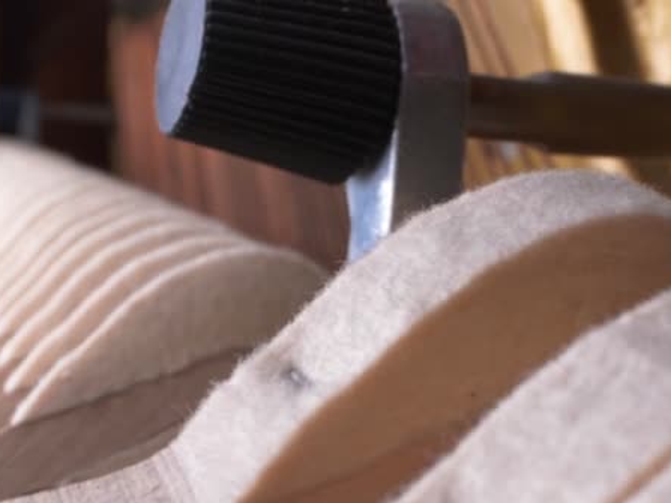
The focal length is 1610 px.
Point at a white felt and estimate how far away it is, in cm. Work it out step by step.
Location: (195, 329)
Opposite edges: (15, 410), (312, 266)
Span in the image = sqrt((312 - 15)^2 + (410 - 266)^2) = 330 px
True span: about 4.5 cm
Depth = focal length * true span / span in the image = 1610 * 4.5 / 330 = 22.0 cm
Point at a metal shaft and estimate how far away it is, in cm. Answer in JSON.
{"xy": [667, 122], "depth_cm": 19.8}
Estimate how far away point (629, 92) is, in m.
0.193
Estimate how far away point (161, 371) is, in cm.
21.8
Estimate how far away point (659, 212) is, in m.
0.157
